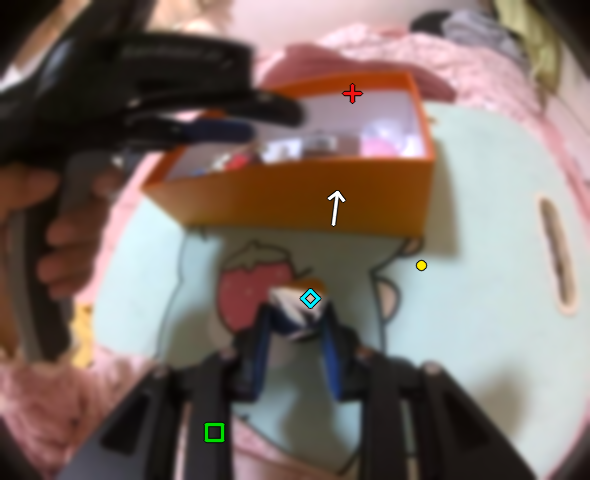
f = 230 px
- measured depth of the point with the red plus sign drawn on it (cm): 17.1
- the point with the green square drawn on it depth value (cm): 4.2
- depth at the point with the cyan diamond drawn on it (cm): 11.2
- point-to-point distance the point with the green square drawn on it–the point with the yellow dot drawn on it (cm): 14.3
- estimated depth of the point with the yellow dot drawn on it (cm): 13.3
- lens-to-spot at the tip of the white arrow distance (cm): 12.4
